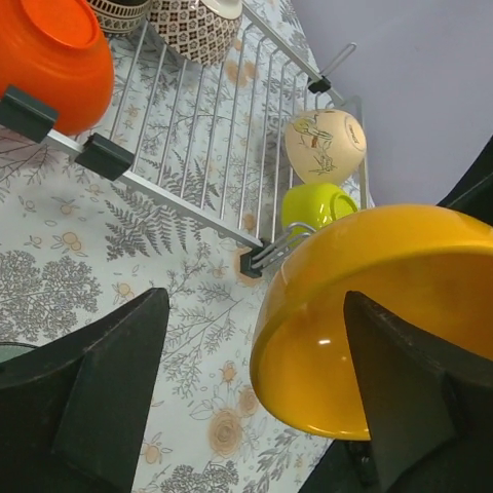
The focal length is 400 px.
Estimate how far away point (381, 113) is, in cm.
70.5
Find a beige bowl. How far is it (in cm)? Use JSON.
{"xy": [325, 139], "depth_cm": 47.0}
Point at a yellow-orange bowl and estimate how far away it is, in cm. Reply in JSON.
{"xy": [437, 266], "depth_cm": 16.4}
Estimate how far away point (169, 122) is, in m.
0.425
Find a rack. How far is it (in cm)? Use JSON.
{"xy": [188, 107], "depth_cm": 45.1}
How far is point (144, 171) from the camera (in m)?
0.386
